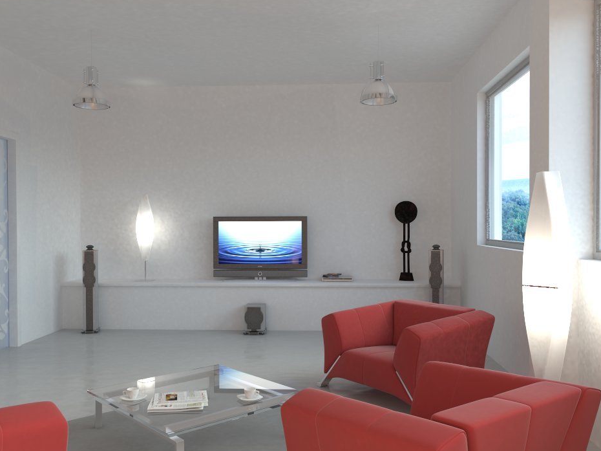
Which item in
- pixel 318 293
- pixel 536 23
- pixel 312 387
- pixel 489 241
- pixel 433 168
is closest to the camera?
pixel 536 23

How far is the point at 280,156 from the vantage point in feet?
27.7

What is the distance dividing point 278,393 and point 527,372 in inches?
96.5

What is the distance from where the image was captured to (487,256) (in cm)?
636

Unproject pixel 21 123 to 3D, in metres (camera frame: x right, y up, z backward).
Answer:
(-3.40, 1.25, -7.00)

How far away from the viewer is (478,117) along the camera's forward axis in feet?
22.4

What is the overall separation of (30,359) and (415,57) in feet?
18.6

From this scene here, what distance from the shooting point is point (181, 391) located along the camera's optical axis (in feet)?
12.6

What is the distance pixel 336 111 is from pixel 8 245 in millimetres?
4712

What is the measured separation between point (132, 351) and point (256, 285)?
1.93 metres

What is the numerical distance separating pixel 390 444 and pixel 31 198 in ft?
21.2

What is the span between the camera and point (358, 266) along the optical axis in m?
8.39

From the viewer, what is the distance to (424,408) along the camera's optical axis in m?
3.07

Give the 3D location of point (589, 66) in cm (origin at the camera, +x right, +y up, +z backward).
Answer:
(201, 110, -402)

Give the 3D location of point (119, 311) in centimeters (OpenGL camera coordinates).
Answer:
(-253, -120, -798)

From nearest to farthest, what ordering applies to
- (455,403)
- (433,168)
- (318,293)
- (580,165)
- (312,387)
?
(455,403) → (580,165) → (312,387) → (318,293) → (433,168)

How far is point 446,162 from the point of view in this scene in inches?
327

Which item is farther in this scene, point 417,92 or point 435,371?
point 417,92

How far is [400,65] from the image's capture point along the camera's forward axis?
7.42 metres

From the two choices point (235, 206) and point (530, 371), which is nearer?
point (530, 371)

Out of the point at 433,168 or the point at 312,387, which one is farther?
the point at 433,168

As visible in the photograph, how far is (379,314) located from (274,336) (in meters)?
2.52

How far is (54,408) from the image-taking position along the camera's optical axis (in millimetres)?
2451
